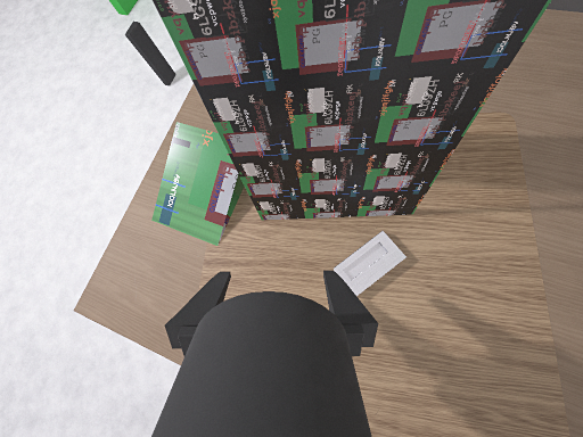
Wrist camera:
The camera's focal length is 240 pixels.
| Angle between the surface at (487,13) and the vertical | 14° |
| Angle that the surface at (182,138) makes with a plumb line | 72° |
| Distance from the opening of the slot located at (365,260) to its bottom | 0.5 centimetres |
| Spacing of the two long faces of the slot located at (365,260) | 1.3 centimetres |
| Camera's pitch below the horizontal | 73° |
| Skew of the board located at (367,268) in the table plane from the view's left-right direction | 36° |
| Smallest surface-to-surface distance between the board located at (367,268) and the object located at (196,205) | 12.9 centimetres |
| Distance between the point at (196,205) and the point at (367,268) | 20.0 centimetres |
